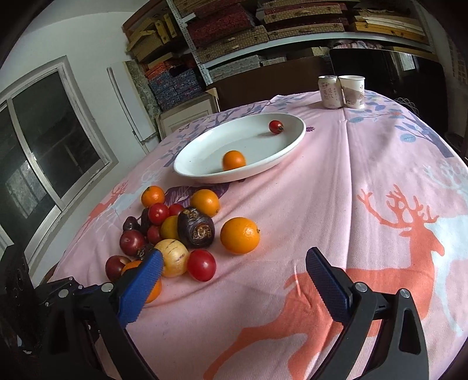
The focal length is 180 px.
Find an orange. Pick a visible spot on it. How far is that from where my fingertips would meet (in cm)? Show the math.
Where the fingertips would meet: at (236, 248), depth ≈ 12.9 cm
Orange: at (239, 236), depth ≈ 15.9 cm
Ahead = object depth − fingertip depth = 15.9 − 12.9 = 3.0 cm
Right of the fingertips ≈ 0.3 cm
Down from the fingertips ≈ -0.3 cm
Straight-line distance = √(ahead² + right² + down²) = √(3.0² + 0.3² + (-0.3)²) = 3.0 cm
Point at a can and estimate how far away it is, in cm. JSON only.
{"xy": [329, 83], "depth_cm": 34.4}
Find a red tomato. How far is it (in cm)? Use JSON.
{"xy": [200, 263], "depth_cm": 15.3}
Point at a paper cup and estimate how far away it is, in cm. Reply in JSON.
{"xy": [351, 83], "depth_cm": 30.3}
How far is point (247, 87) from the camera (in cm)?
111.4
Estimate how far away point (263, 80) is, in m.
1.042
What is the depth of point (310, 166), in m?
0.239
